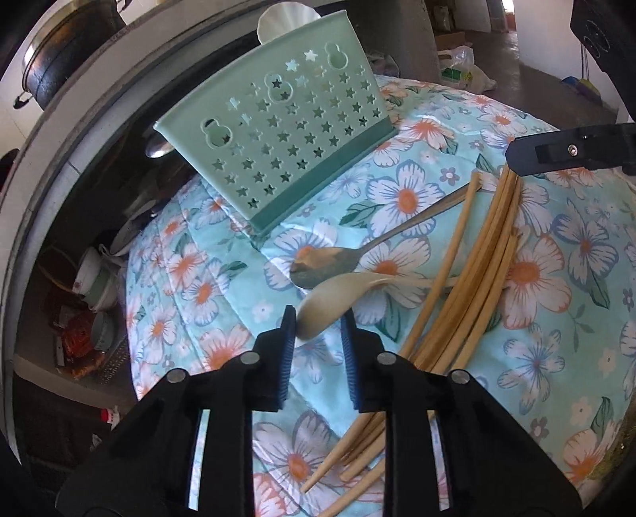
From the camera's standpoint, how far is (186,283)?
0.781ft

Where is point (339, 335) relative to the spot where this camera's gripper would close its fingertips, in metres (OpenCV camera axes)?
(0.012, 0.016, 0.016)

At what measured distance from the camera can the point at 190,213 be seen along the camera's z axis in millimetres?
322

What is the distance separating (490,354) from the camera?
0.100 metres

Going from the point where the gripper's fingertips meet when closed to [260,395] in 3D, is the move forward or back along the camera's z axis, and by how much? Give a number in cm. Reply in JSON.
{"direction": "back", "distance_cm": 6.5}

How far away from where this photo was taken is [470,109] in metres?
0.209

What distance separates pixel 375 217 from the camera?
0.581 ft

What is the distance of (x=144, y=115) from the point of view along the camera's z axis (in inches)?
10.57

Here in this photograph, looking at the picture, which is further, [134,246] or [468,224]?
[134,246]

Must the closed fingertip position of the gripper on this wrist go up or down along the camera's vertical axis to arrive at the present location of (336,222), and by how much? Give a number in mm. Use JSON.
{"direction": "up", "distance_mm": 58}

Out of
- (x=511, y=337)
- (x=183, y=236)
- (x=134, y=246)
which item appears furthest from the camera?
(x=134, y=246)

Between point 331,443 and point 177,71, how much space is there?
46.1cm

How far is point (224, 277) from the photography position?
0.716 ft

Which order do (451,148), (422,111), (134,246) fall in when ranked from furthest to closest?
(134,246)
(422,111)
(451,148)

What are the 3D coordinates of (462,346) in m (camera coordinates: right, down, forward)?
(0.077, 0.051, 0.109)

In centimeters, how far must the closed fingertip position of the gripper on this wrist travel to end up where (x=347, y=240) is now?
6.8

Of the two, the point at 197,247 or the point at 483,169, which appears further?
the point at 197,247

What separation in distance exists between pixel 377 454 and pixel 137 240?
0.522m

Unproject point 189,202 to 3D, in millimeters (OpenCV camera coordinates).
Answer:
(-208, -81, 346)

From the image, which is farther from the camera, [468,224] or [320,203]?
[320,203]

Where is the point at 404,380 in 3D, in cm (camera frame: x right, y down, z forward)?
(2.7, 4.1, 6.8)

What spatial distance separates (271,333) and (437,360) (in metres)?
0.086

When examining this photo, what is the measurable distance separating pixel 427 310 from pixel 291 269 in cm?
10.5

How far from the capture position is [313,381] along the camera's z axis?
13.8 centimetres

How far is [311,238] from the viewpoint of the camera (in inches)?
7.66

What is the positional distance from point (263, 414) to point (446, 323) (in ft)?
0.418
